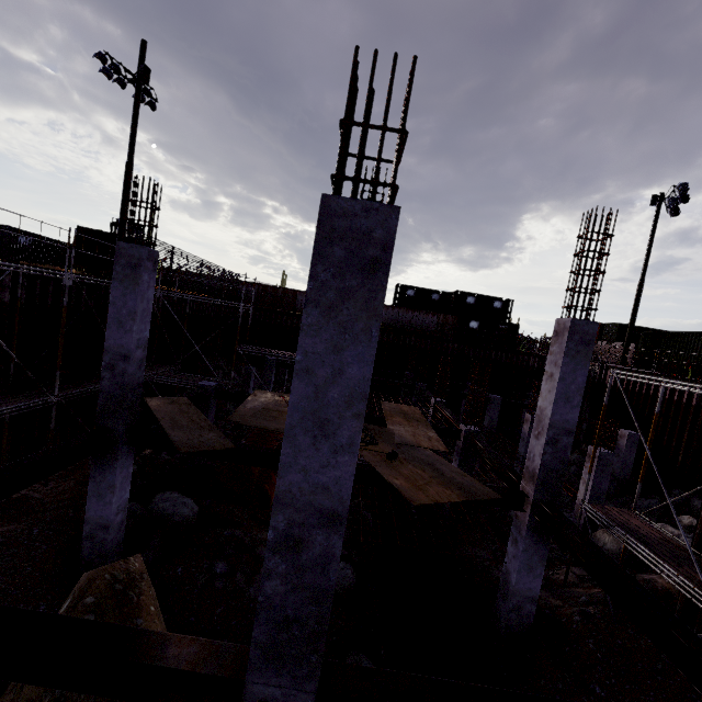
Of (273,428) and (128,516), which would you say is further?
(128,516)

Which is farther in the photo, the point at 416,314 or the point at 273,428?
the point at 416,314

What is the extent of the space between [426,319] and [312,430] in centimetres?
3296

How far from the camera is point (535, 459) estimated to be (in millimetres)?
8055

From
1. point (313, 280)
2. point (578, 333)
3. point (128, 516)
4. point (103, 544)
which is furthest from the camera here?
point (128, 516)

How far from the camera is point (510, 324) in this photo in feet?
113

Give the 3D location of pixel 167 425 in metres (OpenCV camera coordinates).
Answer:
(-4.53, 1.83, 8.66)

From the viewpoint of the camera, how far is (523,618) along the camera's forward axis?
8.13 metres

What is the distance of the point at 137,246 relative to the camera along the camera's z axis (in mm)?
7617

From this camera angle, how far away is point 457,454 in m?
13.2

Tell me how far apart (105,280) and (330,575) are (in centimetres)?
1375

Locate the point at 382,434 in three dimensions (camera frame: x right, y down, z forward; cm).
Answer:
(94, 253, 1059)

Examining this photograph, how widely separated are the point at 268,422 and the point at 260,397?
310 centimetres

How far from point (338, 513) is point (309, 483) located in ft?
1.11

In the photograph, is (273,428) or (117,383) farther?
(273,428)

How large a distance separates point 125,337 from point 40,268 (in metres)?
5.04

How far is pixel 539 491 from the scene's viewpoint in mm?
7906

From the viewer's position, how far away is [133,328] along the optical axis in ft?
25.4

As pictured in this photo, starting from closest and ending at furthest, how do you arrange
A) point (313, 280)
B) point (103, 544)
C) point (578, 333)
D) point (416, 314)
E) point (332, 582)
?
point (313, 280), point (332, 582), point (578, 333), point (103, 544), point (416, 314)

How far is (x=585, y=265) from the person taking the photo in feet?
24.9

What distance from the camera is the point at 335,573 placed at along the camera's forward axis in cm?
285

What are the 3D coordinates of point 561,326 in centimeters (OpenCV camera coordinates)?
(476, -56, 795)

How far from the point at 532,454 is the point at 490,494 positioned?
1.43 meters
